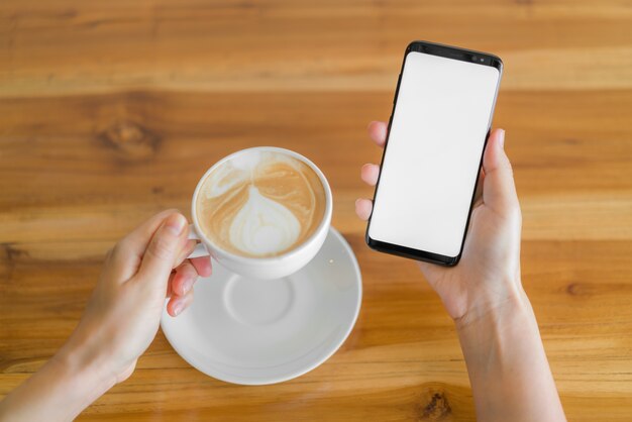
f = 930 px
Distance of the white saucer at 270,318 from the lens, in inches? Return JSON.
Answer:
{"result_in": 27}
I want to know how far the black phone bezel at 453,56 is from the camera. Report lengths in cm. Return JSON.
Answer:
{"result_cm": 67}
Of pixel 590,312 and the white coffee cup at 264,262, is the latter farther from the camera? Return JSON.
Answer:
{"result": false}
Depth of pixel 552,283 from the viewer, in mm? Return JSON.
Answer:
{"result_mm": 708}
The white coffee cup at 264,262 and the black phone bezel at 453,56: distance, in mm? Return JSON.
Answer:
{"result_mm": 209}
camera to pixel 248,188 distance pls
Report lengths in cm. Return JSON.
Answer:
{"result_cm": 64}
